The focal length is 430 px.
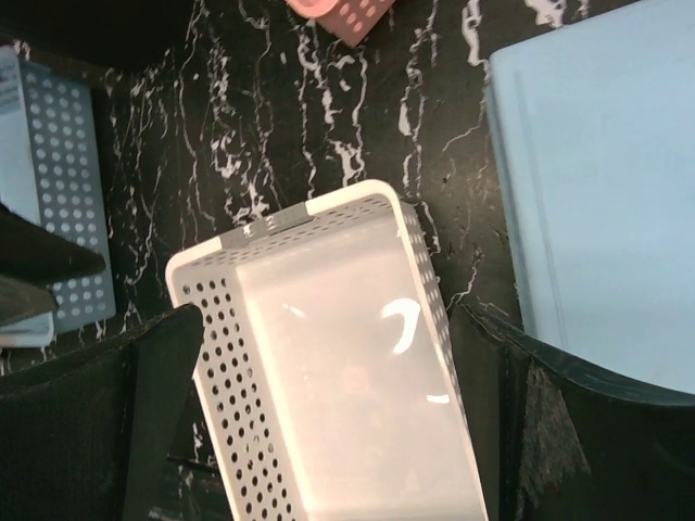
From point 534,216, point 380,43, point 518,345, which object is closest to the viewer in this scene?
point 518,345

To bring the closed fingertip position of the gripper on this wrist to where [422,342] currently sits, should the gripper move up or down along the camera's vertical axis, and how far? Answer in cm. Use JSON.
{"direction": "down", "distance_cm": 4.9}

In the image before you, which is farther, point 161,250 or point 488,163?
point 161,250

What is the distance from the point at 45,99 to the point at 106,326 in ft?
0.835

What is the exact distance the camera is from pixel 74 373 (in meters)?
0.081

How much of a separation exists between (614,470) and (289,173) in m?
0.366

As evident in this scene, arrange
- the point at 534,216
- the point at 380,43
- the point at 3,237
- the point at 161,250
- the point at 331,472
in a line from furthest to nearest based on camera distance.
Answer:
the point at 161,250
the point at 331,472
the point at 380,43
the point at 3,237
the point at 534,216

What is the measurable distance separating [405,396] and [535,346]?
0.286 meters

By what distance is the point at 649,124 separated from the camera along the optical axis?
220mm

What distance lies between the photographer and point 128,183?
0.475 m

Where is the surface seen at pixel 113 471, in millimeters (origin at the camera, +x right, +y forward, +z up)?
(-49, 89, -44)

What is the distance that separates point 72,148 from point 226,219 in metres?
0.192

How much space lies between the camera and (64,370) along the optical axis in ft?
0.272

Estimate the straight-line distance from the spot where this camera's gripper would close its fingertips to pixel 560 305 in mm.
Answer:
160

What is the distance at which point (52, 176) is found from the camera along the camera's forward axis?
429 millimetres

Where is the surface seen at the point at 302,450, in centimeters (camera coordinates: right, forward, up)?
(-4.5, 41.5, -18.2)

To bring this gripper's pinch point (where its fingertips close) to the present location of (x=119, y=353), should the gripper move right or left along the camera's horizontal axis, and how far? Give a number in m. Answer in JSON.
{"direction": "left", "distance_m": 0.042}

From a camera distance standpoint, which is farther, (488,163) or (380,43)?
(380,43)

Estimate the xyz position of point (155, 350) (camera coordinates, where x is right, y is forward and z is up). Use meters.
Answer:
(-0.049, 0.109, -0.022)

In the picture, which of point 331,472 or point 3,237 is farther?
point 331,472

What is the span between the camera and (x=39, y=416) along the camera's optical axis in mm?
67

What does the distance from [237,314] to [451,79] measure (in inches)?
11.08

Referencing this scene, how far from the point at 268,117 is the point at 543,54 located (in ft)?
0.812

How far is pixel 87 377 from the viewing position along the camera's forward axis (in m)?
0.081

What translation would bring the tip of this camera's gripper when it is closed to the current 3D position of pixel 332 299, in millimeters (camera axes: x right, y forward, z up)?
(-6, 241, -15)

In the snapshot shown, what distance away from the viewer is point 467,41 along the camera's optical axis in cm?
33.0

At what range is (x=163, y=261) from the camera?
465mm
